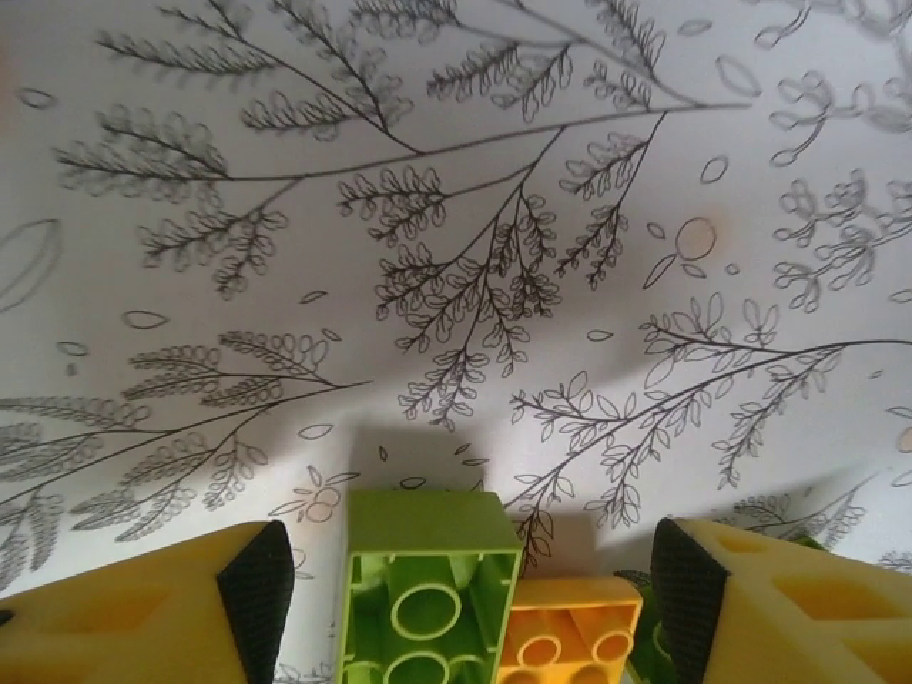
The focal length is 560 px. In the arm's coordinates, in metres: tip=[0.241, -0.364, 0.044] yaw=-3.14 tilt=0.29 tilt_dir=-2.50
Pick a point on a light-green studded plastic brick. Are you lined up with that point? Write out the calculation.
Light-green studded plastic brick: at (425, 600)
Where the gripper would land: (459, 514)
Error right in the image: about -0.007 m
Error up in the image: about -0.017 m
Image right, in the arm's axes = (cos(yaw), sin(yaw)) = (cos(-3.14), sin(-3.14)) = (-1.000, -0.002)
Image up, in the arm's axes = (-sin(yaw), cos(yaw)) = (0.002, -1.000)
Move = error right * image right + error up * image up = -0.007 * (-1.000, -0.002) + (-0.017) * (0.002, -1.000) = (0.007, 0.017) m
New position = tip + move = (0.241, -0.364) + (0.007, 0.017) = (0.248, -0.347) m
Distance to move = sqrt(0.007^2 + 0.017^2) = 0.018 m
Lined up (within 0.02 m)? 0.018 < 0.02, so yes
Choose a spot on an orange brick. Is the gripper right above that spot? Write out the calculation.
Orange brick: at (570, 639)
Where the gripper would land: (459, 514)
Error right in the image: about 0.023 m
Error up in the image: about -0.035 m
Image right, in the arm's axes = (cos(yaw), sin(yaw)) = (cos(-3.14), sin(-3.14)) = (-1.000, -0.002)
Image up, in the arm's axes = (-sin(yaw), cos(yaw)) = (0.002, -1.000)
Move = error right * image right + error up * image up = 0.023 * (-1.000, -0.002) + (-0.035) * (0.002, -1.000) = (-0.023, 0.035) m
New position = tip + move = (0.241, -0.364) + (-0.023, 0.035) = (0.218, -0.329) m
Distance to move = sqrt((-0.023)^2 + 0.035^2) = 0.042 m
Lined up (within 0.02 m)? 0.042 >= 0.02, so no
